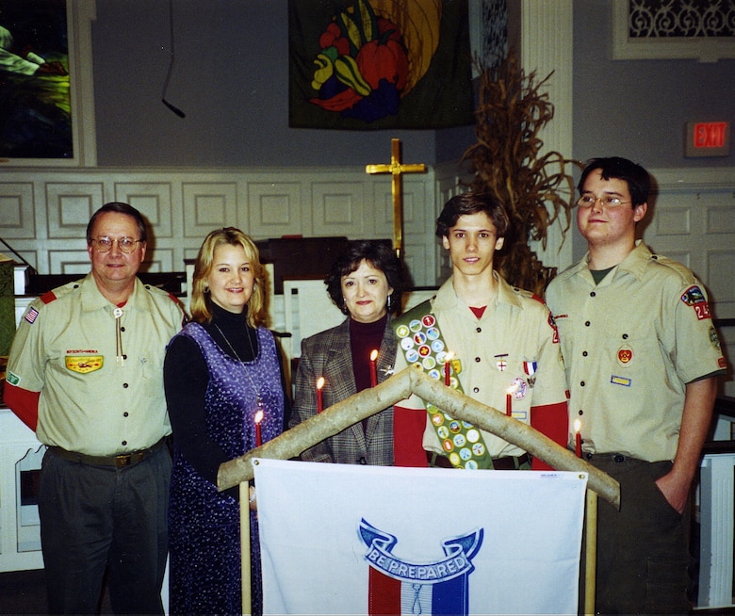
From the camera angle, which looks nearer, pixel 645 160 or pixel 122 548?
pixel 122 548

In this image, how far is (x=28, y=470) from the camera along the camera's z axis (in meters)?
4.32

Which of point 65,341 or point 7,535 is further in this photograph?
point 7,535

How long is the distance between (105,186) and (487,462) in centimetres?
833

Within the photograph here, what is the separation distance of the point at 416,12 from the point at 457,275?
21.5ft

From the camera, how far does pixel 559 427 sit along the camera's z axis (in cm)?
239

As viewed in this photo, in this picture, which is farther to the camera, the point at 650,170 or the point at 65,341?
the point at 650,170

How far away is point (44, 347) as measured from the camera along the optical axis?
107 inches

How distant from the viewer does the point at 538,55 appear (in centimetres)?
655

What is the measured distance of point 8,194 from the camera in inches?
362

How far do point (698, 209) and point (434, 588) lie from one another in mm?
6300

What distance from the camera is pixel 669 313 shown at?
257 cm

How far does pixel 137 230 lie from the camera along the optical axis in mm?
2760

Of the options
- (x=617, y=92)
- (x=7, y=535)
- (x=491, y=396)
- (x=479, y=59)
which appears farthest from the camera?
(x=479, y=59)

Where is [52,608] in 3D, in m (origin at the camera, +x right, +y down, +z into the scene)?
(-1.18, 1.13, 2.66)

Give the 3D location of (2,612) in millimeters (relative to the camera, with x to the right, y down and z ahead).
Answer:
(-1842, 1538, 3572)

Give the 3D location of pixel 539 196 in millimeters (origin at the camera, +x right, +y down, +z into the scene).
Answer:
(1537, -998, 6328)

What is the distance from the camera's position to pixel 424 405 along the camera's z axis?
7.78 ft

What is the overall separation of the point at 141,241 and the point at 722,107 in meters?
6.15

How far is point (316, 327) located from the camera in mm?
5996

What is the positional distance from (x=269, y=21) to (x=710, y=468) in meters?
8.39

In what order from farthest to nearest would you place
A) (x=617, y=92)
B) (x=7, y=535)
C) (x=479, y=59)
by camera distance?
(x=479, y=59)
(x=617, y=92)
(x=7, y=535)

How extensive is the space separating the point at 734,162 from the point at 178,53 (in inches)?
271
